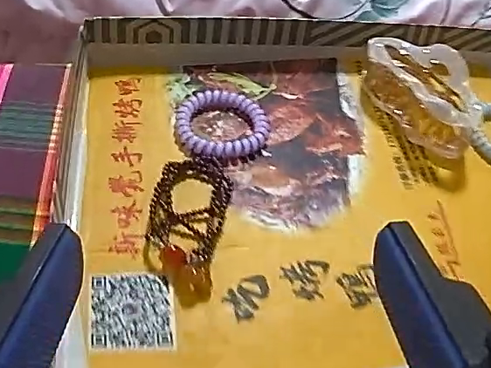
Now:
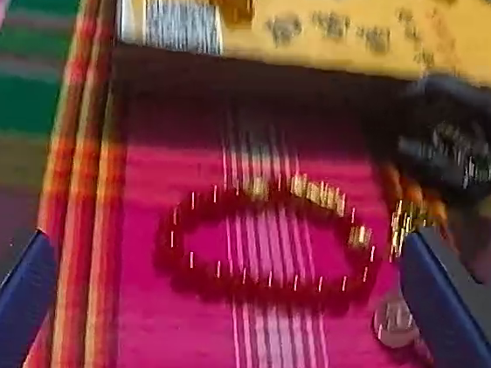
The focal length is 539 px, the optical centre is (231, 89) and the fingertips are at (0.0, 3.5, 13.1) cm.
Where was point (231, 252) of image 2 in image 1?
out of view
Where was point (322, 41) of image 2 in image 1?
[293, 305]
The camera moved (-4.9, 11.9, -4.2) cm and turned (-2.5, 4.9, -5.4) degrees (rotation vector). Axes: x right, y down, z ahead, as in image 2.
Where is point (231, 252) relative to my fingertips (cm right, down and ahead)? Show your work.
Match in image 1: out of view, so can't triangulate
Depth by eye ~ 19.2 cm
Right of the camera ~ 0.0 cm
Down from the camera ~ 6.0 cm
From the fingertips = (right, down, depth) - fingertips = (0.0, 6.0, 19.2) - (0.0, 3.5, 13.1) = (0.0, 2.5, 6.1) cm
Would closing now pinch that exact spot? no
